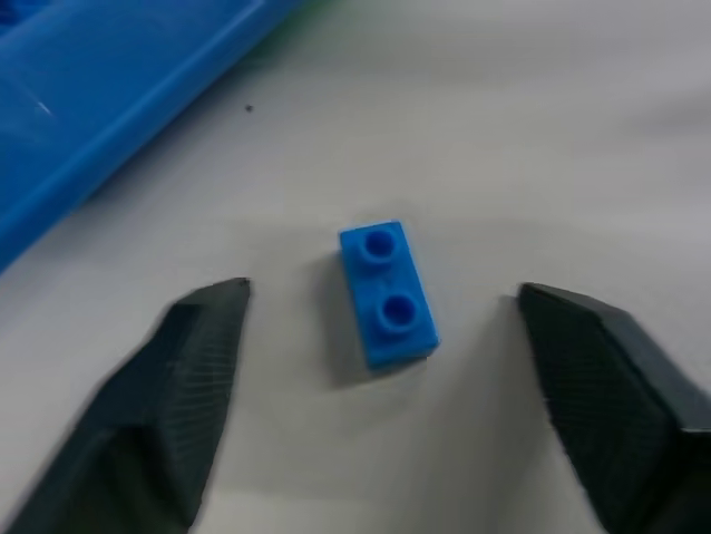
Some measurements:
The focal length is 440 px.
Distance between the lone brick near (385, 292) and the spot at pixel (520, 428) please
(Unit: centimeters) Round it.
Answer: About 4 centimeters
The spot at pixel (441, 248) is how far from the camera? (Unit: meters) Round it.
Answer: About 0.11 meters
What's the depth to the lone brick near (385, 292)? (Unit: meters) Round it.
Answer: About 0.10 meters
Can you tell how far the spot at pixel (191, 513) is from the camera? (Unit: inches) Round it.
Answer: About 3 inches
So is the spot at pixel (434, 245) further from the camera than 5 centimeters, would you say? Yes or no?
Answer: Yes
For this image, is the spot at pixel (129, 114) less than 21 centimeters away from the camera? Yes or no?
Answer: Yes
